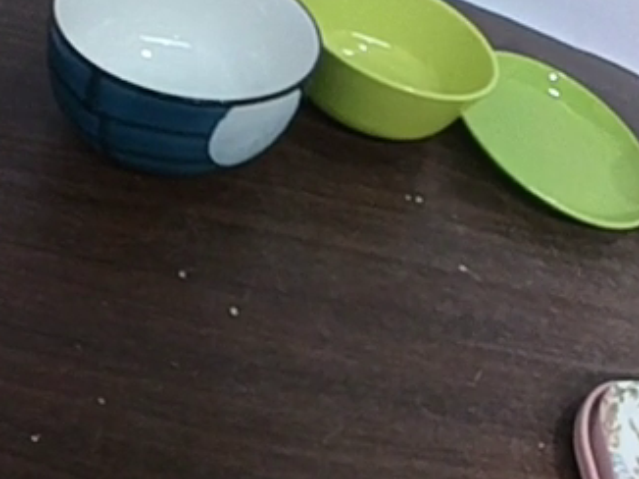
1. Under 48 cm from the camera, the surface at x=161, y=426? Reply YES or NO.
YES
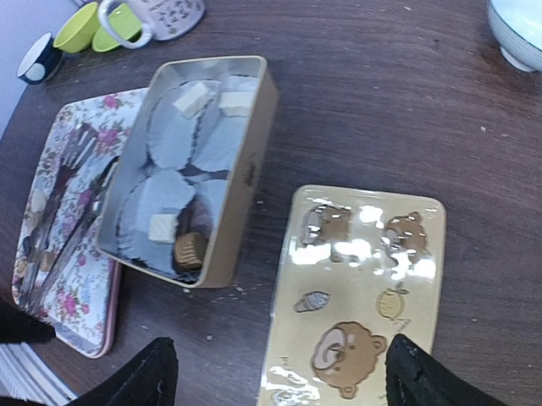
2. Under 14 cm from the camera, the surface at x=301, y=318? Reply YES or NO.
NO
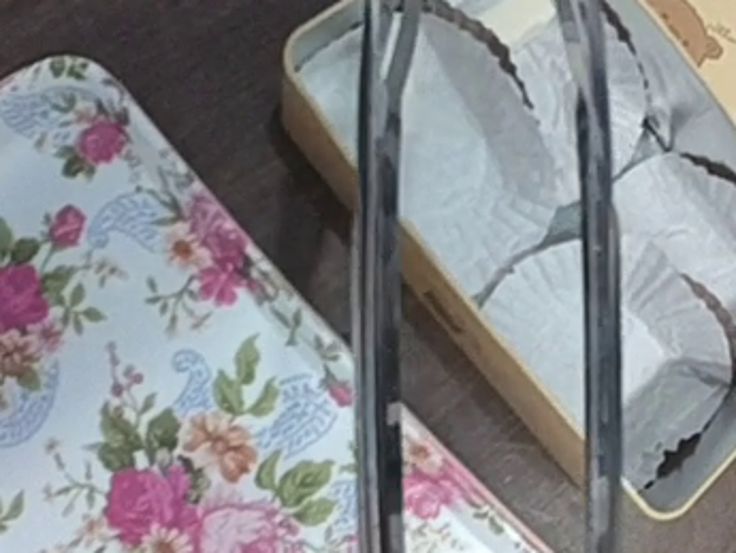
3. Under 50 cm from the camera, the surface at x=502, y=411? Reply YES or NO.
YES
